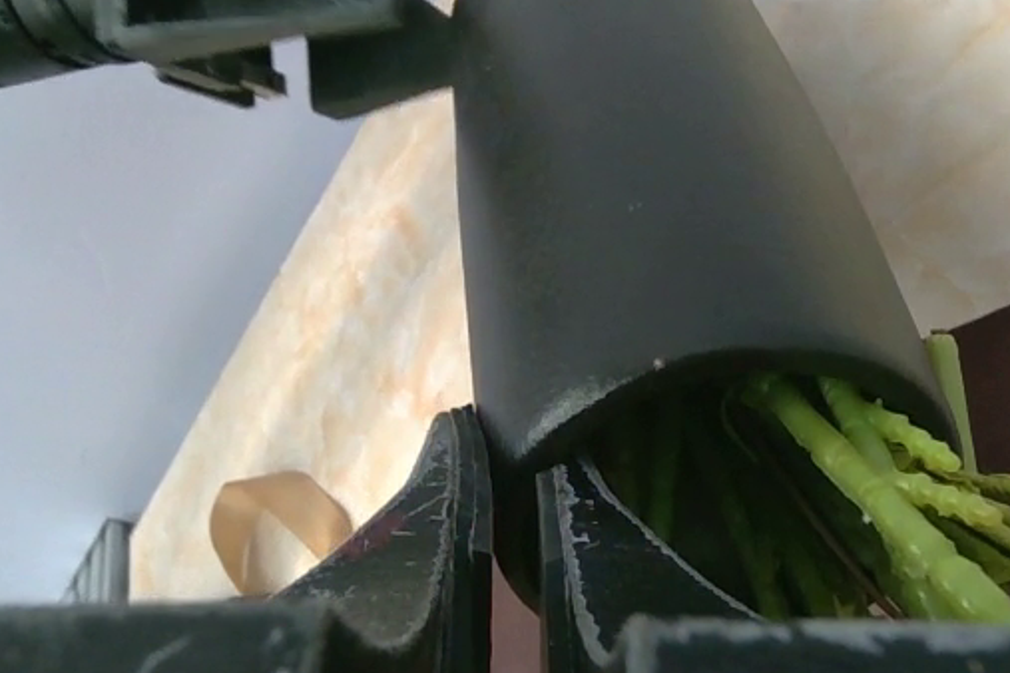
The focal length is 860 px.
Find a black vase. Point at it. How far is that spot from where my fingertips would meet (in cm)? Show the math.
Where the fingertips would meet: pixel (519, 433), depth: about 14.9 cm
Black vase: pixel (674, 249), depth: about 13.3 cm
Ahead = object depth - fingertip depth = 13.3 - 14.9 = -1.6 cm
Right of the fingertips: about 2.4 cm
Down from the fingertips: about -3.0 cm
Straight-line distance = sqrt(ahead^2 + right^2 + down^2) = sqrt((-1.6)^2 + 2.4^2 + (-3.0)^2) = 4.2 cm
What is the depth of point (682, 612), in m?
0.073
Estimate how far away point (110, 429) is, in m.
0.702
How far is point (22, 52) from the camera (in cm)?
30.6
